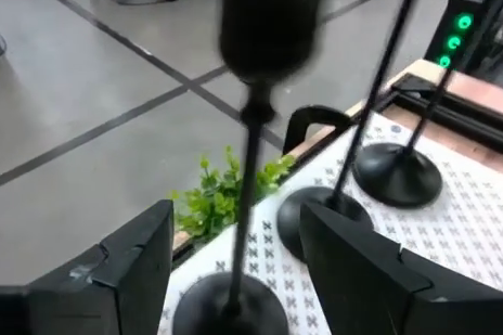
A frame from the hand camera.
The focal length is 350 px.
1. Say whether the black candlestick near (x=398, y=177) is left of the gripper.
no
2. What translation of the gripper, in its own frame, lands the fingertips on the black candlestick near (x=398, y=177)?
right 14.0 cm; down 5.0 cm; forward 16.0 cm
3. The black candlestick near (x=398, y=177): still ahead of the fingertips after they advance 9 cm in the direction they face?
yes
